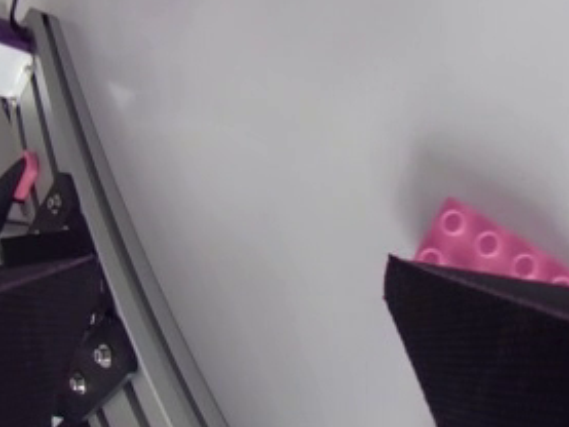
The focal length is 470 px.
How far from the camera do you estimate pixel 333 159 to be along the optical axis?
0.730ft

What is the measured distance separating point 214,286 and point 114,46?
23.9 cm

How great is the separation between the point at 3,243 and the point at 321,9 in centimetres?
22.4

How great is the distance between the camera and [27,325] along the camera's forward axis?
7.7 cm

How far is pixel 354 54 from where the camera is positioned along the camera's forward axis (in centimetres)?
22.0

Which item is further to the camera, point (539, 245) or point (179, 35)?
point (179, 35)

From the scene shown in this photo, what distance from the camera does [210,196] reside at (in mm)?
271

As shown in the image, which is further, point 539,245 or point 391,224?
point 391,224

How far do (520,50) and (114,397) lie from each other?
273 mm

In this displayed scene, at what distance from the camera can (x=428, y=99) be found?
195mm

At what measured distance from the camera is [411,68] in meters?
0.20

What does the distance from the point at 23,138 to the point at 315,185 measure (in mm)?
309

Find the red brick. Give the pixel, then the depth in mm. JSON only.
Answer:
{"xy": [489, 243], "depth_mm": 155}

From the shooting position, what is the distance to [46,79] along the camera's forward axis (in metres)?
0.37

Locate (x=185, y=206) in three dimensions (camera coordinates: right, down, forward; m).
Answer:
(-0.060, -0.004, 0.284)

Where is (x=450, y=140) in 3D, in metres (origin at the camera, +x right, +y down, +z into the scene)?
(0.071, -0.029, 0.187)

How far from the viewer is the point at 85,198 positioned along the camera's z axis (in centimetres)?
29.8

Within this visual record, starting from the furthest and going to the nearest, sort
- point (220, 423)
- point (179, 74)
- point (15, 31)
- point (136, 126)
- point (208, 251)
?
point (15, 31), point (136, 126), point (179, 74), point (208, 251), point (220, 423)
